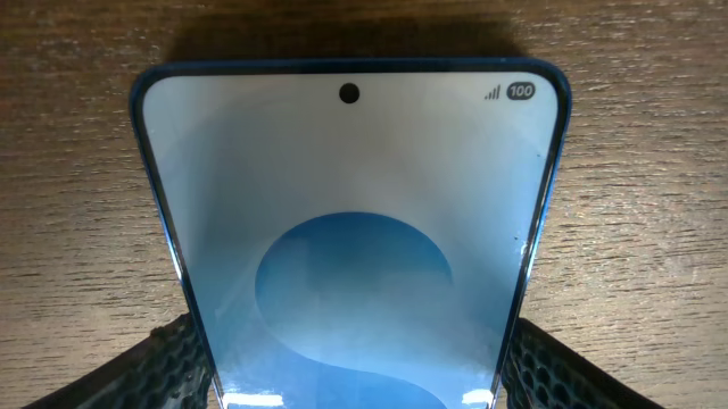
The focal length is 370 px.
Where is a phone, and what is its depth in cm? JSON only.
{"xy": [353, 174], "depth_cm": 6.5}
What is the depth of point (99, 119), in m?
0.07
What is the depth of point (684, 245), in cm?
8.9
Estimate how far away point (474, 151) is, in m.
0.06
